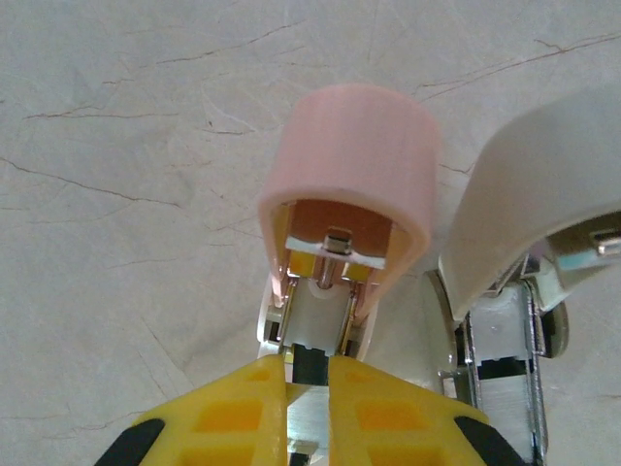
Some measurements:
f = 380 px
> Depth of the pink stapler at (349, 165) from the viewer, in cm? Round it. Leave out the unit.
5
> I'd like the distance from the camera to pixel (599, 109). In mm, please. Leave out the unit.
42
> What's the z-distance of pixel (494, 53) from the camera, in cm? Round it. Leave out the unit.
10
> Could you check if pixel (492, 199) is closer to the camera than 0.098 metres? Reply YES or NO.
YES
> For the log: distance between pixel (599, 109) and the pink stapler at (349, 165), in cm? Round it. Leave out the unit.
3
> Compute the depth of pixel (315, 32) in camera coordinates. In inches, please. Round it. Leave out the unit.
4
